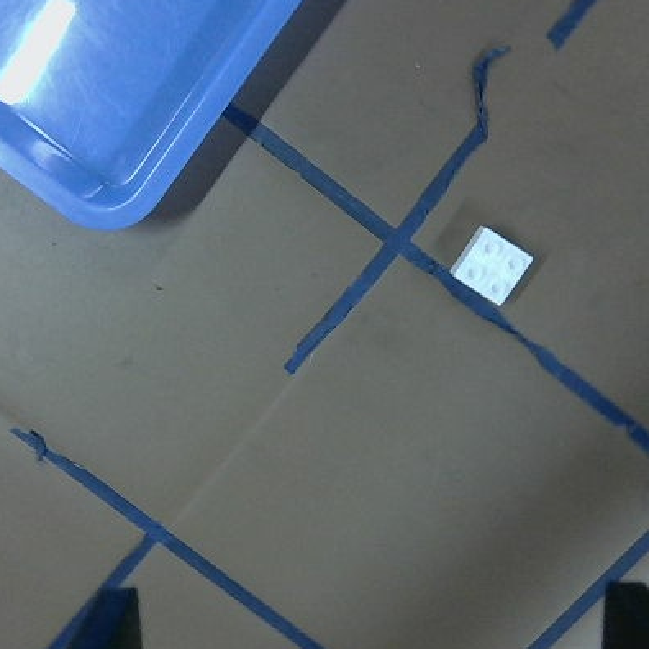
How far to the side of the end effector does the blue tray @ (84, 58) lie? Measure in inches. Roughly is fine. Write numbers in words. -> Left by six inches
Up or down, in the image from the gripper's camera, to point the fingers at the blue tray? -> Up
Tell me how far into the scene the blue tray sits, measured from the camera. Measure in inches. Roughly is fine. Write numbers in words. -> Seventeen inches
